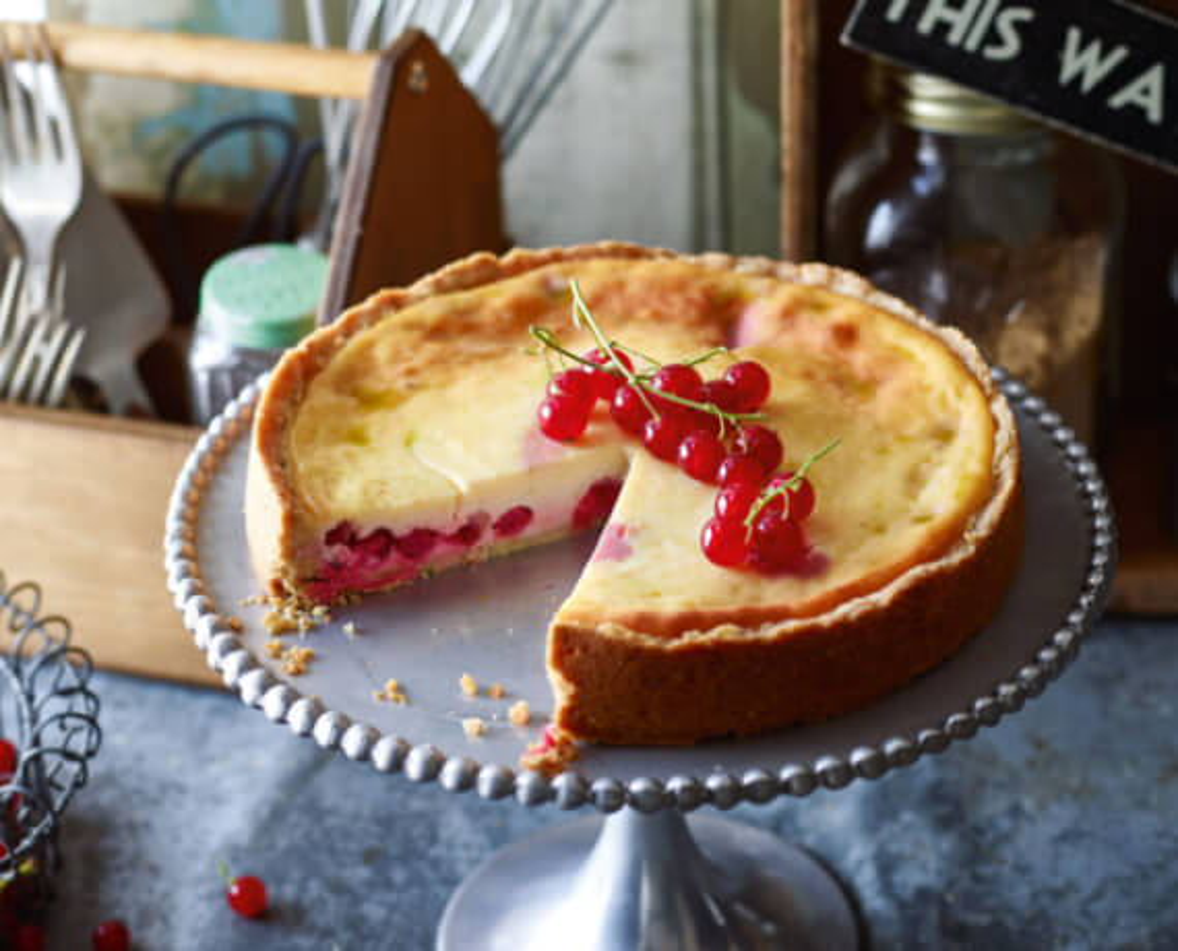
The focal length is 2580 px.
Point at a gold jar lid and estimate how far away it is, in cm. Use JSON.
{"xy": [941, 104], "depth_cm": 94.9}
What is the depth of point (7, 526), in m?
0.98
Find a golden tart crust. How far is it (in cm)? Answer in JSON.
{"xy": [711, 639], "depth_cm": 72.8}
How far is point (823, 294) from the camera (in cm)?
85.4
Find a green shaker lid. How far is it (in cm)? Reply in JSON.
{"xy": [263, 294], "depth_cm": 97.1}
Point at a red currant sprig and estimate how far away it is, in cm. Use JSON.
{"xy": [643, 389], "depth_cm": 79.5}
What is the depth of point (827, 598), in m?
0.74
